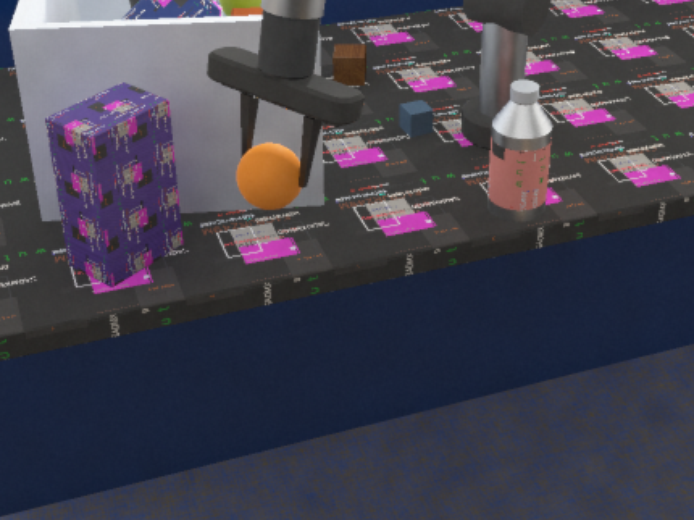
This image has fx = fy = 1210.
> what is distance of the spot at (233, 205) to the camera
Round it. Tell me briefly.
About 1.3 m.
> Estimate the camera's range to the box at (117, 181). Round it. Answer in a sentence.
It's 1.2 m away.
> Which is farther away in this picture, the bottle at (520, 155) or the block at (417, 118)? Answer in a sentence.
The more distant is the block.
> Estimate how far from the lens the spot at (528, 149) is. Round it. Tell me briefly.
1.2 m from the camera.
